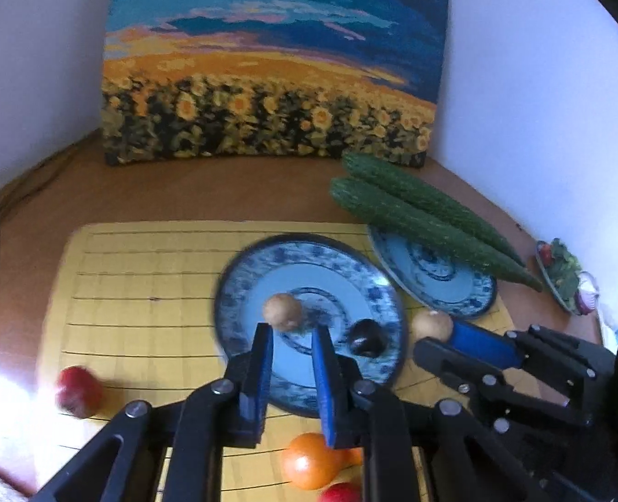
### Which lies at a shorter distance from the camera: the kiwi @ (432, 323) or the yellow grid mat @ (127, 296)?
the kiwi

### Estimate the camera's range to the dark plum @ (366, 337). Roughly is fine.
roughly 0.18 m

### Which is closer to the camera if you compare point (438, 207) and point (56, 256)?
point (56, 256)

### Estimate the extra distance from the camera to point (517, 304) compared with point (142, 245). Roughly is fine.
roughly 0.09 m

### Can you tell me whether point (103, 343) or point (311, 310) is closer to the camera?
point (103, 343)

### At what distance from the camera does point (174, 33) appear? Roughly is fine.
roughly 0.21 m

